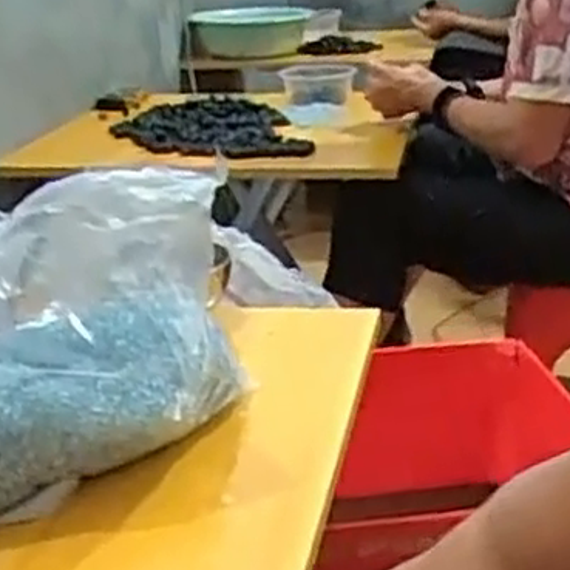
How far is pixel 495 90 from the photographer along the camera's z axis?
1.54m

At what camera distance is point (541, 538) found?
325 millimetres

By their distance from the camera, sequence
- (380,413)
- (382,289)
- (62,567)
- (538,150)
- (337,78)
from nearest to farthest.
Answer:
1. (62,567)
2. (380,413)
3. (538,150)
4. (382,289)
5. (337,78)

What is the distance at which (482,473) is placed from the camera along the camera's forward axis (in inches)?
48.27

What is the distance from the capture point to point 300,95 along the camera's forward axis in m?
1.86

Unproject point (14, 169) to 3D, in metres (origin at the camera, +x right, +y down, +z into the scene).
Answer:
(-0.379, -0.163, 1.494)

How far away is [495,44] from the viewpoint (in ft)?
8.22

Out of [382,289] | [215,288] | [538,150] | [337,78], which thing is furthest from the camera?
[337,78]

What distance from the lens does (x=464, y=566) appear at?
330 mm

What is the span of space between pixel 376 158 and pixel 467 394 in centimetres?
43.5

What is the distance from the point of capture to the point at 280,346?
0.93 metres

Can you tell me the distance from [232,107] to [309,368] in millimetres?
859

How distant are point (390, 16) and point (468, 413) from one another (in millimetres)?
1772

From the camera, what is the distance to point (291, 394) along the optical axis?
3.095ft

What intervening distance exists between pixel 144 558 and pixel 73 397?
10.8 centimetres

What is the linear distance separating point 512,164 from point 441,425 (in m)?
0.45

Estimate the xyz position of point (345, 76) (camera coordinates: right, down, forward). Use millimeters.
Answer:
(114, -394, 1978)

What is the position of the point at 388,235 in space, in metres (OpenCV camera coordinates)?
(0.151, -0.072, 1.517)

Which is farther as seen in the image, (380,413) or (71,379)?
(380,413)

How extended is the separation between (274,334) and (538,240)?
2.255ft

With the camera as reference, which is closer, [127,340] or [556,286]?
[127,340]

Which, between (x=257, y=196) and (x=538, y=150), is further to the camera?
(x=257, y=196)

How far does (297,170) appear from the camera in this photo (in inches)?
57.41
